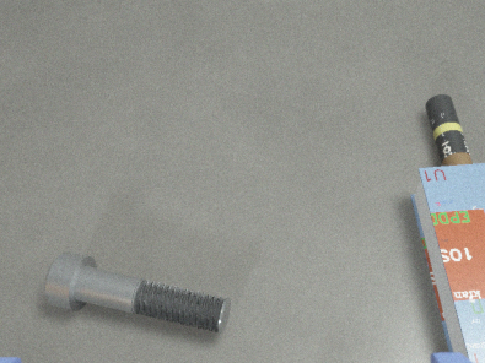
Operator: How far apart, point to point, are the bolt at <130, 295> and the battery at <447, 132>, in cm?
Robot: About 17.5 cm apart.
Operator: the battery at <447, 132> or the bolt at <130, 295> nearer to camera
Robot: That's the bolt.
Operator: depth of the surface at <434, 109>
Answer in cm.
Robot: It's 30.0 cm away.
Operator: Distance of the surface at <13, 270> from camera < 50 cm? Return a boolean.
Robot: true
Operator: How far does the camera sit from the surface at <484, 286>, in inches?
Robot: I'd say 9.1 in.
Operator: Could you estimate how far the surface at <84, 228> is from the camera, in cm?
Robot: Somewhere near 28.8 cm.
